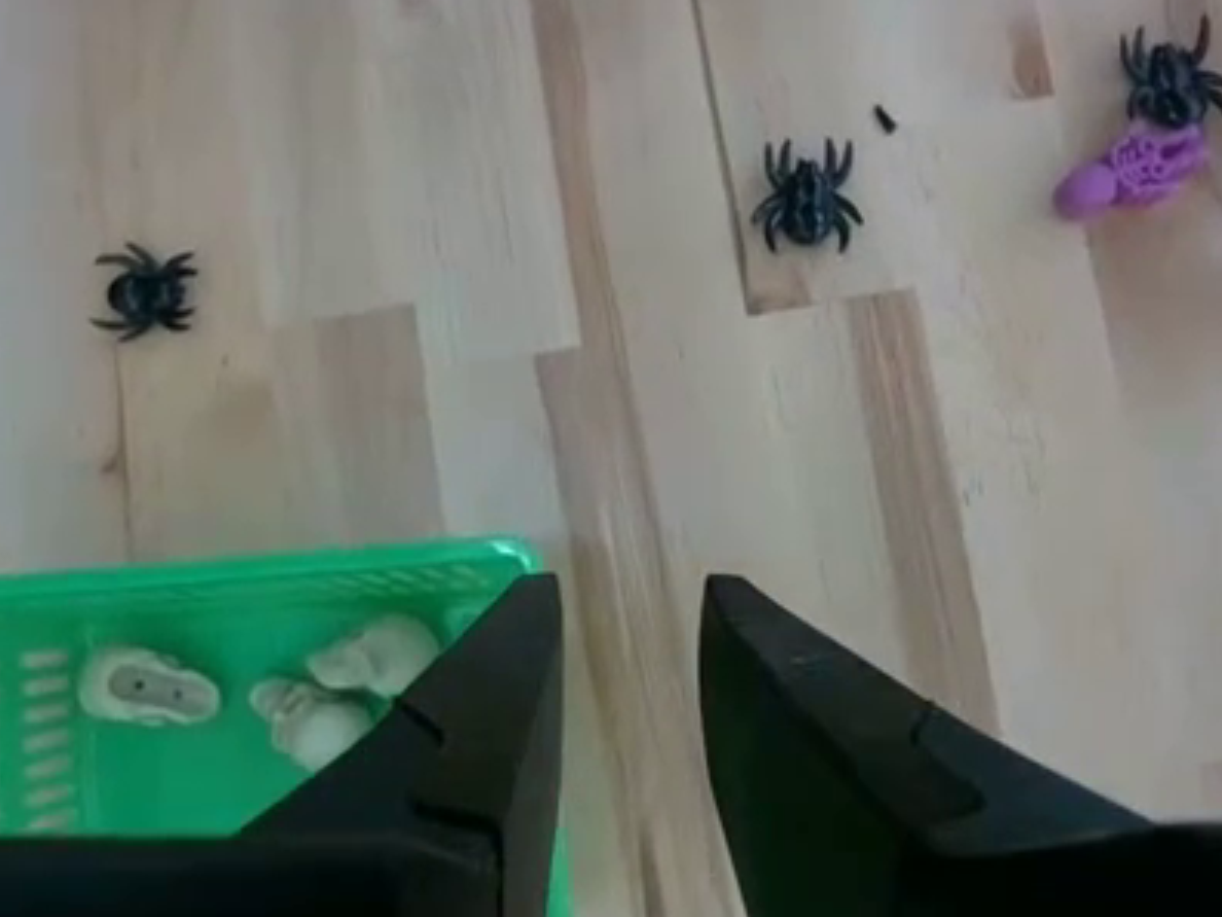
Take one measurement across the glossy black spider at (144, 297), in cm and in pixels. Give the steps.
Real size ~ 2.3 cm
Edge pixels: (143, 333), (147, 252)
Apparent size = sqrt((147 - 143)**2 + (333 - 252)**2) = 81 px
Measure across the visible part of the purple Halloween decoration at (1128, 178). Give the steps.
Real size ~ 3.6 cm
Edge pixels: (1078, 220), (1195, 123)
Apparent size = sqrt((1195 - 1078)**2 + (220 - 123)**2) = 152 px
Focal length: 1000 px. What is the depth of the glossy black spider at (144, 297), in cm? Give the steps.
Depth = focal length * real size / apparent size = 1000 * 2.3 / 81 = 28.4 cm
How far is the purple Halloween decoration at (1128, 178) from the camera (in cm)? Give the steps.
Depth = focal length * real size / apparent size = 1000 * 3.6 / 152 = 23.7 cm
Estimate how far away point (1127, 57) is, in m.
0.253
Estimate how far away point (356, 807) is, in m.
0.060
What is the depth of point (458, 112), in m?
0.276
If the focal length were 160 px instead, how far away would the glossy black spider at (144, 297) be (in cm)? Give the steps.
Depth = focal length * real size / apparent size = 160 * 2.3 / 81 = 4.5 cm
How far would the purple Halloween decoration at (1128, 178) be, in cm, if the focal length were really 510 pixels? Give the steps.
Depth = focal length * real size / apparent size = 510 * 3.6 / 152 = 12.1 cm
